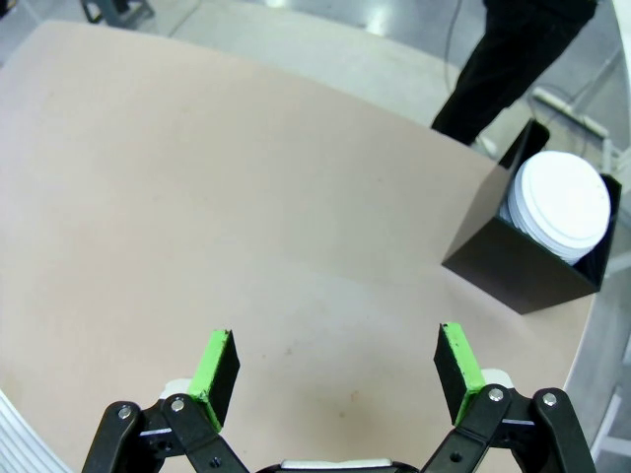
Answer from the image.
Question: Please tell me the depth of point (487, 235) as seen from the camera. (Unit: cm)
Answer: 25.8 cm

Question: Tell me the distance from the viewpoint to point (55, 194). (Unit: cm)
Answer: 41.7 cm

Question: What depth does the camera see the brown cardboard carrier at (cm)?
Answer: I'd need a view that shows the brown cardboard carrier, and this one doesn't.

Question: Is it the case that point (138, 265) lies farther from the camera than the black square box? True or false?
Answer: True

